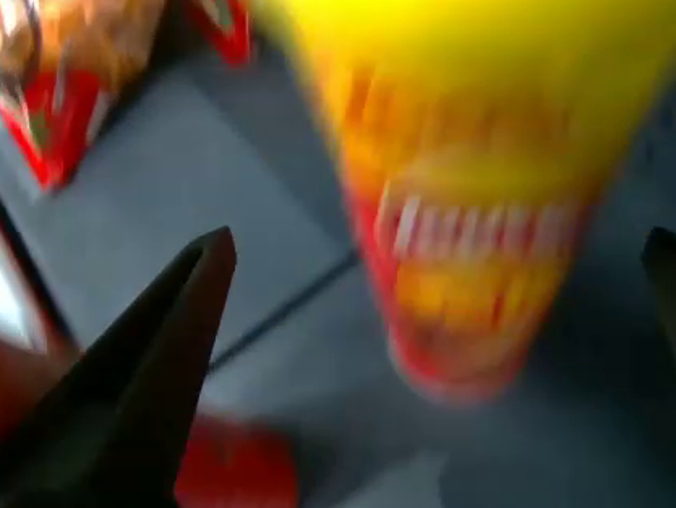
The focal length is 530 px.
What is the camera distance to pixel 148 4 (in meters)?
0.32

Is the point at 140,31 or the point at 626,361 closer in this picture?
the point at 626,361

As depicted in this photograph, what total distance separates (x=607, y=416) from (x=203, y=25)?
31.7 centimetres

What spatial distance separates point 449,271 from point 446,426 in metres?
0.13

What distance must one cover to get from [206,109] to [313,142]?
75mm

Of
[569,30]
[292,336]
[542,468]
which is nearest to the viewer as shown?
[569,30]

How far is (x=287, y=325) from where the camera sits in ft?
0.88

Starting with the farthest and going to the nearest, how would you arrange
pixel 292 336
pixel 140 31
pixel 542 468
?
pixel 140 31
pixel 292 336
pixel 542 468

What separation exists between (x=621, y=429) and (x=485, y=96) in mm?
199

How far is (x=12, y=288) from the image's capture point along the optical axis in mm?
311

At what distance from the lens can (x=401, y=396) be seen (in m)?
0.24

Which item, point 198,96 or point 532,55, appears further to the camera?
point 198,96

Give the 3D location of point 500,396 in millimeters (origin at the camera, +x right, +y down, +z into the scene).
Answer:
(73, 64, 232)

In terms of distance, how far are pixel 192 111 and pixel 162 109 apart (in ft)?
0.06

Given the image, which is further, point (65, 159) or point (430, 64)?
point (65, 159)

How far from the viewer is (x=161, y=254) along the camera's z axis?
0.30m

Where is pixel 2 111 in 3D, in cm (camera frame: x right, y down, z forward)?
(-20.0, -8.6, 34.8)

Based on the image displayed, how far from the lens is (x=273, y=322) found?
0.27 m

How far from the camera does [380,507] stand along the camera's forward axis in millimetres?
221

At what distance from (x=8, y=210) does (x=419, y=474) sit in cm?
27.5

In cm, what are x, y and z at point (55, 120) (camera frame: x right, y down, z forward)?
(-15.9, -7.5, 32.6)

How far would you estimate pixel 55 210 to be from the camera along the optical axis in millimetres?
326

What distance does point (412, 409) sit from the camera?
0.777 ft
